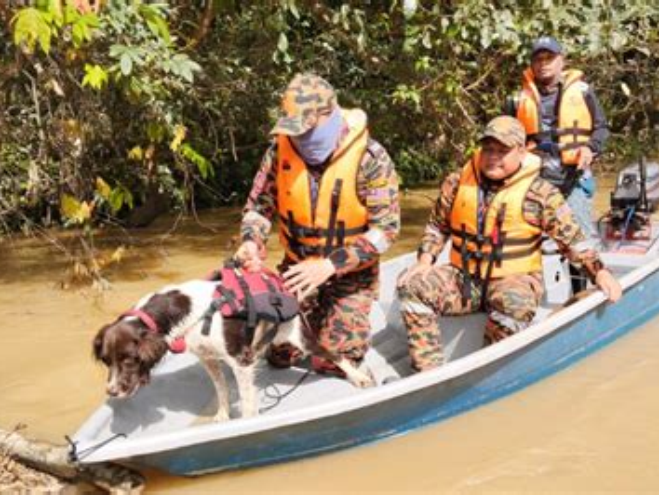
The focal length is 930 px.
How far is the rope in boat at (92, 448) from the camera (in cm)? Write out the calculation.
Edges: (65, 439), (127, 435)
True size ≈ 22.5 cm
Apparent size = sqrt((127 - 65)^2 + (439 - 435)^2) = 62 px
Distance = focal length * true size / apparent size = 930 * 22.5 / 62 = 337.5 cm
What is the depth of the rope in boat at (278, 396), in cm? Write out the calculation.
Edges: (262, 399), (313, 373)
True size ≈ 26.3 cm
Apparent size = sqrt((313 - 262)^2 + (399 - 373)^2) = 57 px
Distance = focal length * true size / apparent size = 930 * 26.3 / 57 = 429.1 cm
